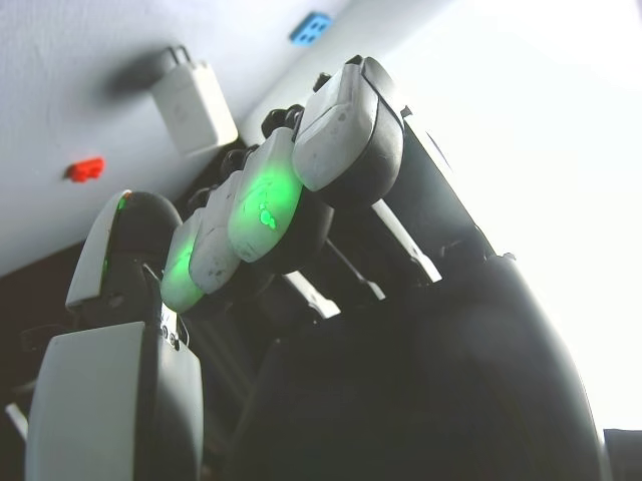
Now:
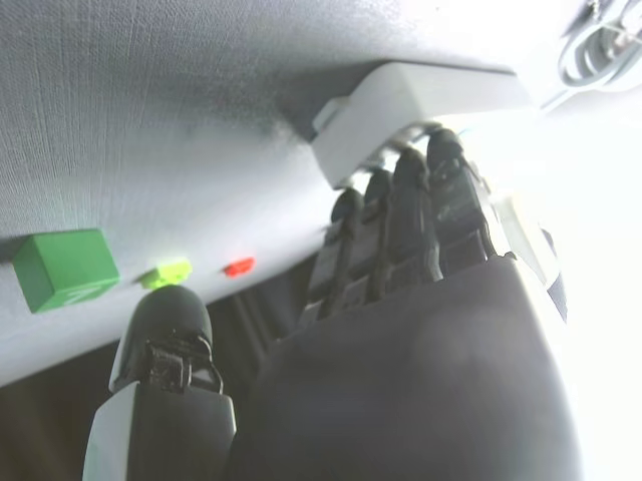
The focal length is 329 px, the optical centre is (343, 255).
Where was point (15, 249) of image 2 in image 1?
out of view
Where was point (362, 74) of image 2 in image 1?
out of view
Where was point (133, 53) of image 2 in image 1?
out of view
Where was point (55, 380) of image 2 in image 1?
out of view
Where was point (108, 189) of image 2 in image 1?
out of view
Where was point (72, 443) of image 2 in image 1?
out of view
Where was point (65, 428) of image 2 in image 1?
out of view
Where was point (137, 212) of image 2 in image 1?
out of view
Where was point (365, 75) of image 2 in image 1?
out of view
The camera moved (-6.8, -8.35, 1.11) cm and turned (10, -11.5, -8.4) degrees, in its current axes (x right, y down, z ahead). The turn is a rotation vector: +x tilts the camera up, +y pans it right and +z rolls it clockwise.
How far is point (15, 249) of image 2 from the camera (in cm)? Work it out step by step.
Same point in image 1: out of view, so can't triangulate
Estimated depth: about 15.1 cm
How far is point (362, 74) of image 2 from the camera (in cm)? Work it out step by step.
Same point in image 1: out of view, so can't triangulate
Estimated depth: about 15.1 cm
